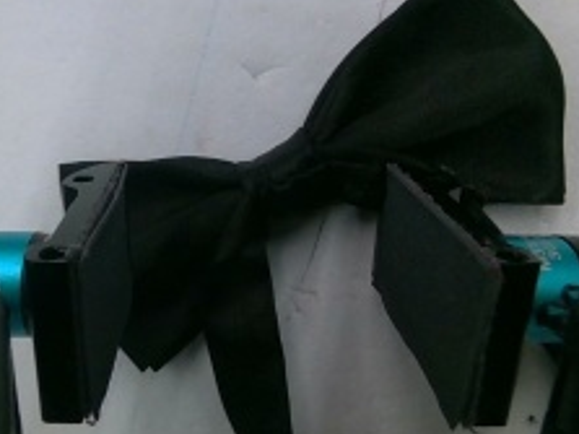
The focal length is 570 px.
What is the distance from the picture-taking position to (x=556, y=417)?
0.260ft

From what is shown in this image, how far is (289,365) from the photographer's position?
12.4 cm

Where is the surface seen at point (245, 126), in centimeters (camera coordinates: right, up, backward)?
(-1.0, 2.1, -12.7)

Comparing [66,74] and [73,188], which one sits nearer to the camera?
[73,188]

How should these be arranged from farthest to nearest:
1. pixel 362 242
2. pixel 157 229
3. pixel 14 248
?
1. pixel 362 242
2. pixel 157 229
3. pixel 14 248

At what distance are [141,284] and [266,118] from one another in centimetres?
4.9

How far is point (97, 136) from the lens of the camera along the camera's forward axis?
13.1cm

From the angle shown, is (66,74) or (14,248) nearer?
(14,248)

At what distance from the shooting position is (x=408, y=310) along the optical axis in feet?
0.30

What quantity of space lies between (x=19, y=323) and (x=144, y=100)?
0.07 metres

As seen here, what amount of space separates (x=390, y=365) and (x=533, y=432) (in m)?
0.03

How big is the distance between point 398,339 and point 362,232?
23mm

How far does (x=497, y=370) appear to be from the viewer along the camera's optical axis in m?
0.07

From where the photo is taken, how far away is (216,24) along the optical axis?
128 mm

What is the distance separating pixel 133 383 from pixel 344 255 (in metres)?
0.06

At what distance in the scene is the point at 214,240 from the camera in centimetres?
11.2

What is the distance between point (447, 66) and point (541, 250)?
0.04 m

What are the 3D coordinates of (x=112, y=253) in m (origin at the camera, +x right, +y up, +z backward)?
(-0.027, -0.006, -0.084)

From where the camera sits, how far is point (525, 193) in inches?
4.50

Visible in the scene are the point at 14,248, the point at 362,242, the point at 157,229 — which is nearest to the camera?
the point at 14,248

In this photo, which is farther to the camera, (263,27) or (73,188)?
(263,27)

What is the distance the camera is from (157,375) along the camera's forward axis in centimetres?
12.7

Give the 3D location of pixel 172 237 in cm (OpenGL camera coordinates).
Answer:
(-2.1, -0.4, -9.8)
